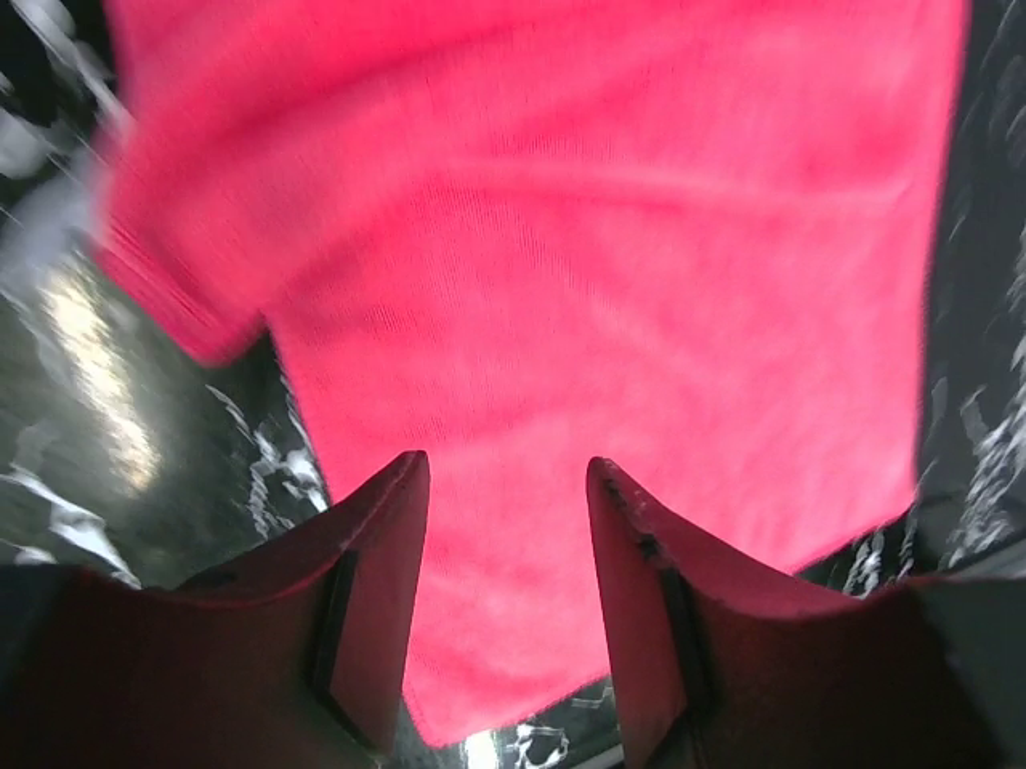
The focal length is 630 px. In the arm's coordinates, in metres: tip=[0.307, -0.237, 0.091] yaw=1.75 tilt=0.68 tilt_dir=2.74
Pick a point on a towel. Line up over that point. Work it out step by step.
Towel: pixel (533, 236)
Where the gripper would land: (422, 386)
Offset right in the image ≈ 0.038 m
Offset up in the image ≈ 0.049 m
Image right, in the arm's axes = (cos(yaw), sin(yaw)) = (cos(1.75), sin(1.75)) = (-0.178, 0.984)
Image up, in the arm's axes = (-sin(yaw), cos(yaw)) = (-0.984, -0.178)
Move = offset right × image right + offset up × image up = 0.038 × (-0.178, 0.984) + 0.049 × (-0.984, -0.178) = (-0.055, 0.029) m
Target = tip + move = (0.307, -0.237) + (-0.055, 0.029) = (0.252, -0.208) m
Distance to move = √((-0.055)² + 0.029²) = 0.062 m
Lined up already (within 0.02 m)? 0.062 ≥ 0.02, so no
